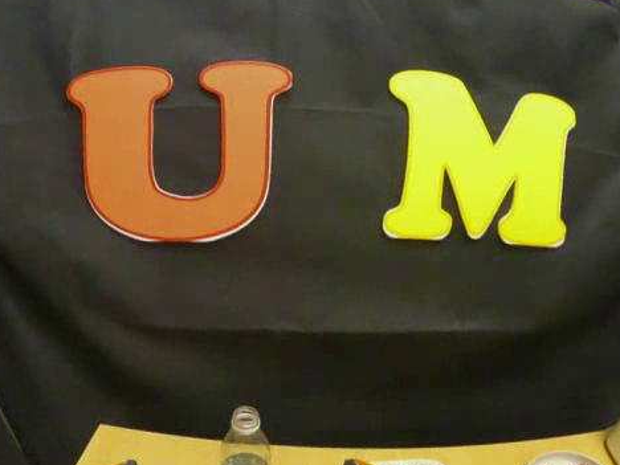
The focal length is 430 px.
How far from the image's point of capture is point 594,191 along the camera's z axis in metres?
0.610

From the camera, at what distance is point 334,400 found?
25.64 inches

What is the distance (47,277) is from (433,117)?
2.134ft

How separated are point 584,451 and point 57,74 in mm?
1094

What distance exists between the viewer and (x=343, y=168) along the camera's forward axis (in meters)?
0.600

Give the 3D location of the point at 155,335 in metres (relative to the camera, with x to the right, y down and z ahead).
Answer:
(-0.238, 0.178, 0.603)

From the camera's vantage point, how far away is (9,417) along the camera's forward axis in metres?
0.603

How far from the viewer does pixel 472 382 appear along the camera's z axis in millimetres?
679

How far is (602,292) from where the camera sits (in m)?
0.630

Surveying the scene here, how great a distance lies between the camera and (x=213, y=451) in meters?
0.508

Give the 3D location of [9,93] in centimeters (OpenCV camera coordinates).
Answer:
(-44.1, -26.9, 49.9)

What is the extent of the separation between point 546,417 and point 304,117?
2.544ft

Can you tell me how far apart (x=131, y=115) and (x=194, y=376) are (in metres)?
0.465

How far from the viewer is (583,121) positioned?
23.08 inches

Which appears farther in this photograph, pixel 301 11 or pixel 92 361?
pixel 92 361

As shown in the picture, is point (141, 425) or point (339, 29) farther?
point (141, 425)

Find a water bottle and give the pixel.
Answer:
(243, 463)
